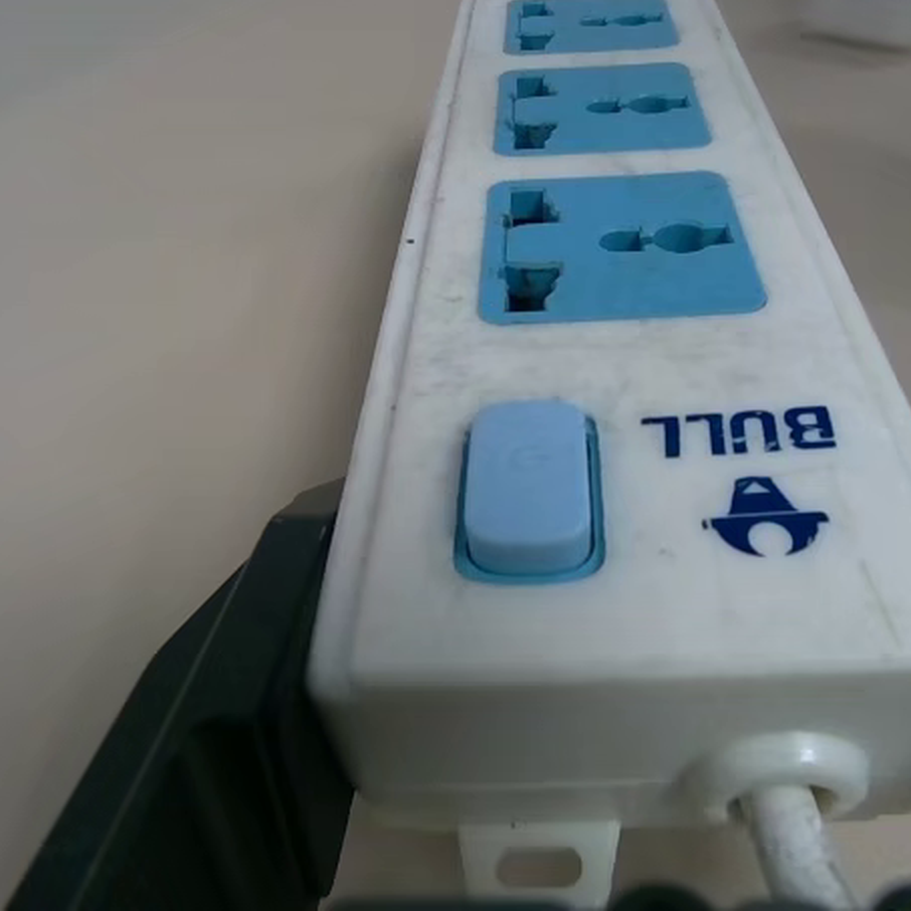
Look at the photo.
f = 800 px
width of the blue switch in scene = 0.5 inches
